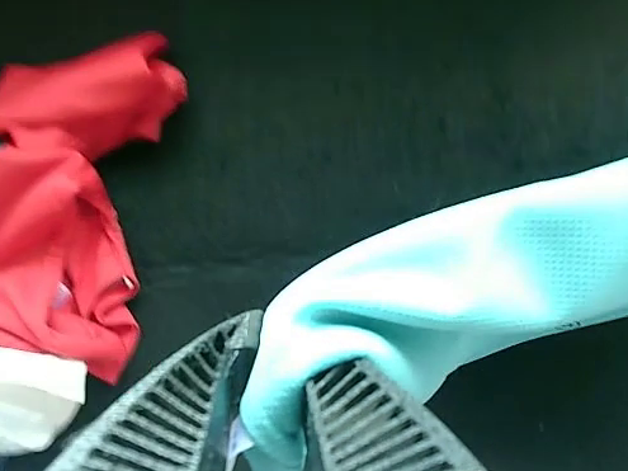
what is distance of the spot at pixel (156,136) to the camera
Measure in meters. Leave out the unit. 0.369
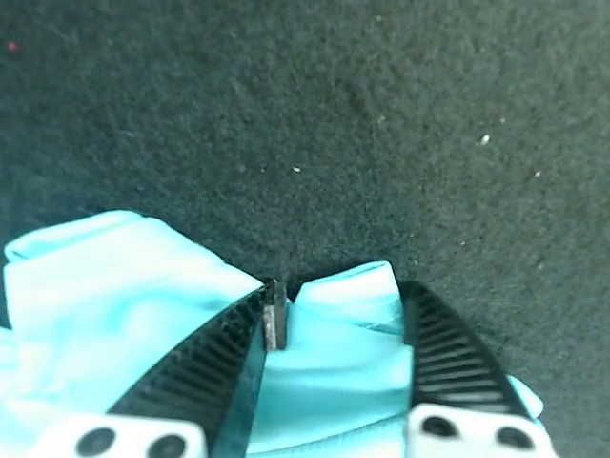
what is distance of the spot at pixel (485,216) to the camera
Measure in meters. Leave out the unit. 0.121
